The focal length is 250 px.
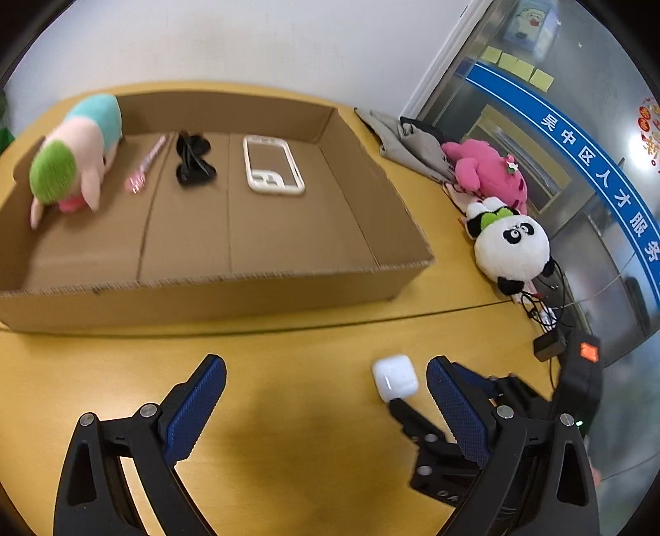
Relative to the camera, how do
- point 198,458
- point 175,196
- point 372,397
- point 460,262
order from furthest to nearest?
1. point 460,262
2. point 175,196
3. point 372,397
4. point 198,458

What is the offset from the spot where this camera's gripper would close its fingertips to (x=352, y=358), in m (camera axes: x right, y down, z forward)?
(0.025, 0.035, 0.096)

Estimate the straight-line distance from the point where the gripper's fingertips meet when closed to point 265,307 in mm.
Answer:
81

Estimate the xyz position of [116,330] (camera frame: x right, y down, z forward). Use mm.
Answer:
(-172, 38, 153)

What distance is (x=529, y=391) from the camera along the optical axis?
0.514 feet

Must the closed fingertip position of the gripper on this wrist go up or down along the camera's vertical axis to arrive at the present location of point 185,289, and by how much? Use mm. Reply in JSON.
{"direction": "up", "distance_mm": 31}

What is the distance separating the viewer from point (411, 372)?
0.218m

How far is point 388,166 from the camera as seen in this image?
0.512 metres

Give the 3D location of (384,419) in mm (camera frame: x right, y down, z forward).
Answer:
(53, 123, 203)

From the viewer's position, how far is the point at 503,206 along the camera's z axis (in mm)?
412

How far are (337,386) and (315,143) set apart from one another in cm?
41.8

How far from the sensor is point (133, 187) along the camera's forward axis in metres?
0.217

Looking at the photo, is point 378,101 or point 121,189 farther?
point 378,101

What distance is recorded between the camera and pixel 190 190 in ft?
0.844

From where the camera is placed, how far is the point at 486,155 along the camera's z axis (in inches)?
19.12

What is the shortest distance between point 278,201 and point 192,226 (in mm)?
111

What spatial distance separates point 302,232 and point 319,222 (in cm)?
3.3

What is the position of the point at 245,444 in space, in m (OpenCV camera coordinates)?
(-0.060, 0.119, 0.153)

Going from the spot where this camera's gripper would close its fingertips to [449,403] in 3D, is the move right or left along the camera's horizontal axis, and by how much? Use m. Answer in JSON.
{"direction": "right", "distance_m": 0.048}

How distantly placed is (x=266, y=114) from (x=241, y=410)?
0.420 meters

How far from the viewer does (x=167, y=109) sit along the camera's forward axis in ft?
0.874

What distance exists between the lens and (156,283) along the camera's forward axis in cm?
11.4

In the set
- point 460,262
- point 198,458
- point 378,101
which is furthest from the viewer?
point 378,101

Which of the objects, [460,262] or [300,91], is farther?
[300,91]

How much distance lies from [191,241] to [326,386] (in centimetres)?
18.5

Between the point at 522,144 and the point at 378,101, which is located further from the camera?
the point at 378,101

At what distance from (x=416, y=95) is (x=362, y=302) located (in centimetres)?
93.3
